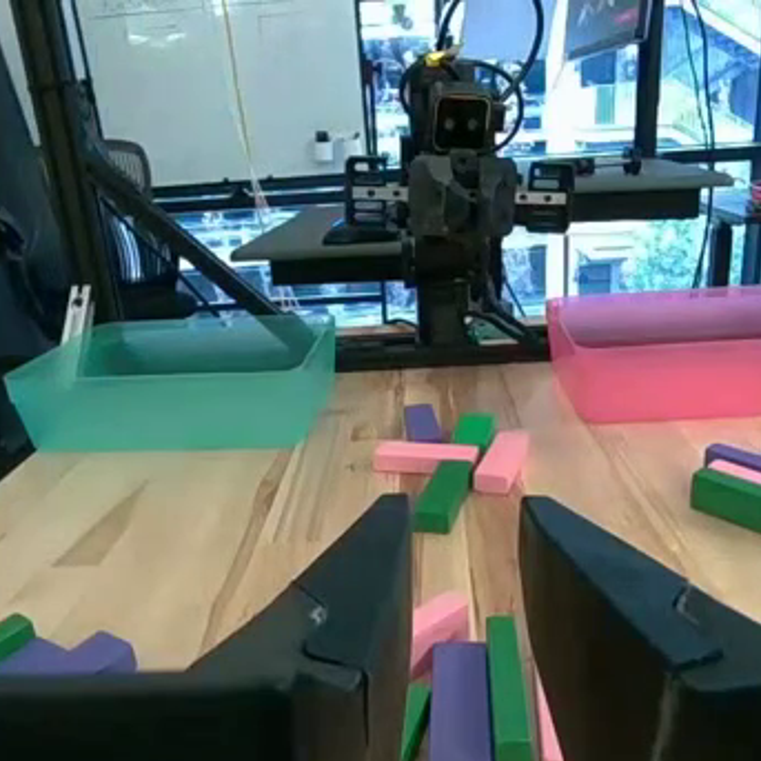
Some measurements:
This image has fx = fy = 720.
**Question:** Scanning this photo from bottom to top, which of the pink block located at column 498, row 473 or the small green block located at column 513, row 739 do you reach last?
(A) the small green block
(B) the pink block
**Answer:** B

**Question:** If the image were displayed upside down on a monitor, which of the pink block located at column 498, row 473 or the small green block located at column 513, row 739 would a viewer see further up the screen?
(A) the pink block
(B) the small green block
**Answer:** B

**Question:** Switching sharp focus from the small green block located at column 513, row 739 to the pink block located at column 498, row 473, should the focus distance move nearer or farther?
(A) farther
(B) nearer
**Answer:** A

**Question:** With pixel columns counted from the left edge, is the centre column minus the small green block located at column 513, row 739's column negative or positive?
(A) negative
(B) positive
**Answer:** A

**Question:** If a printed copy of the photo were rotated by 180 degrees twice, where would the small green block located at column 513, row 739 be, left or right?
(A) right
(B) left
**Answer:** A

